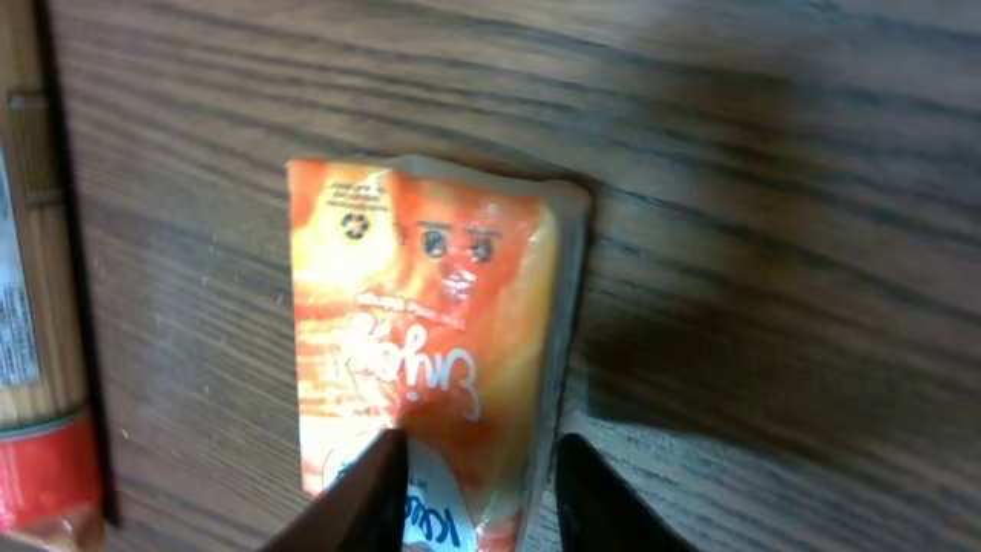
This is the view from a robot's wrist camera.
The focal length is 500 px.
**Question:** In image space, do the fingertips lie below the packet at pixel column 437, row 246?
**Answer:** Yes

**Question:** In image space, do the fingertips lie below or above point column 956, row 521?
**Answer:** Above

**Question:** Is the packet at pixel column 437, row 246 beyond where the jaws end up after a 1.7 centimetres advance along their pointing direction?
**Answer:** No

